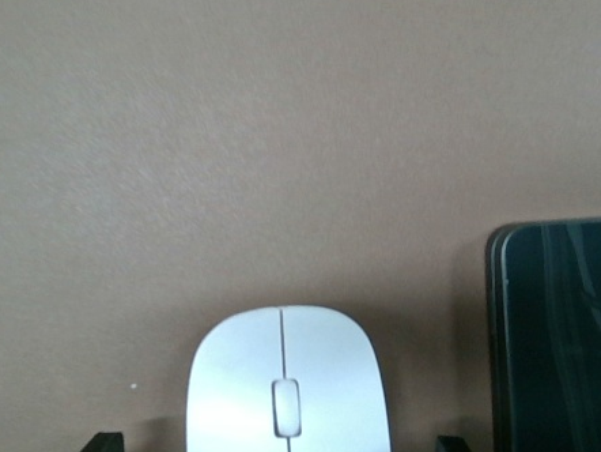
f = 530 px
The gripper is lined up with the white mouse once it moves 0.3 centimeters right and 1.6 centimeters up.
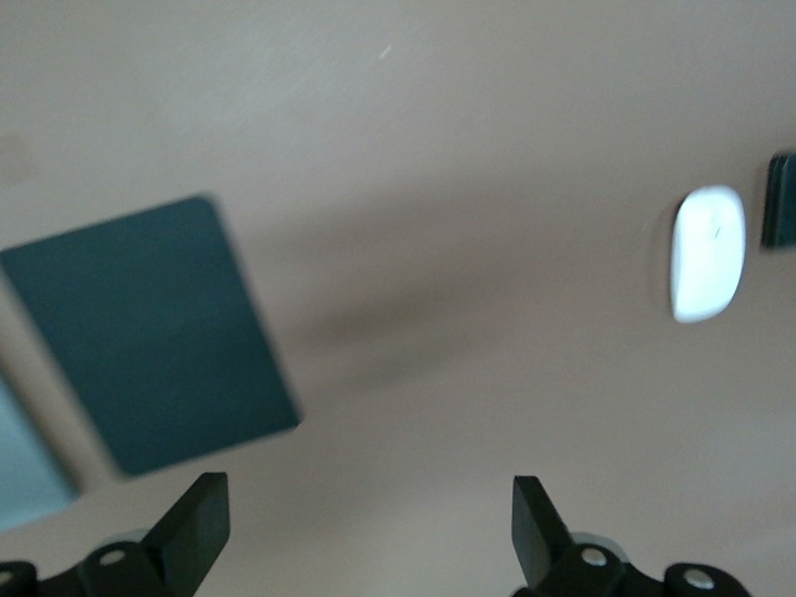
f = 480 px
The gripper is lined up with the white mouse once it moves 27.0 centimeters right and 9.5 centimeters up.
